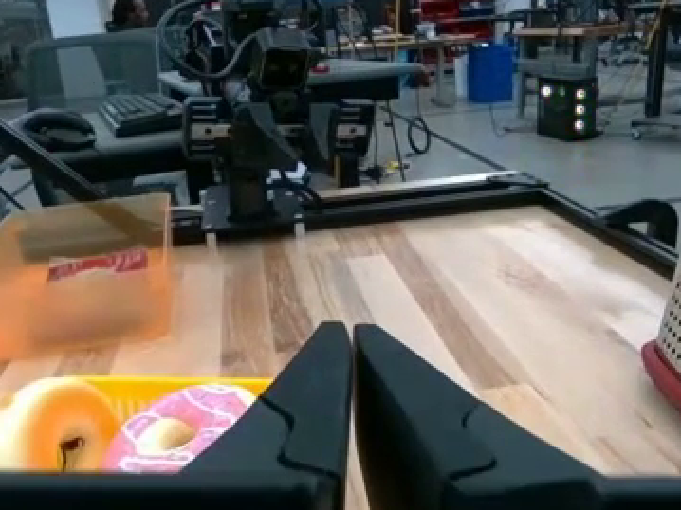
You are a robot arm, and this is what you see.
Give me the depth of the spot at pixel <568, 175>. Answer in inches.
122.9 inches
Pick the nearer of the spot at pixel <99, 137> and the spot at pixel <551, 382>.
the spot at pixel <551, 382>
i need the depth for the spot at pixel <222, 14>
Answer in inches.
22.8 inches
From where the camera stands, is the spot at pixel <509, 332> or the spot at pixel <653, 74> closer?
the spot at pixel <509, 332>
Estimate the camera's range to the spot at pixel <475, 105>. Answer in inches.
184.6 inches
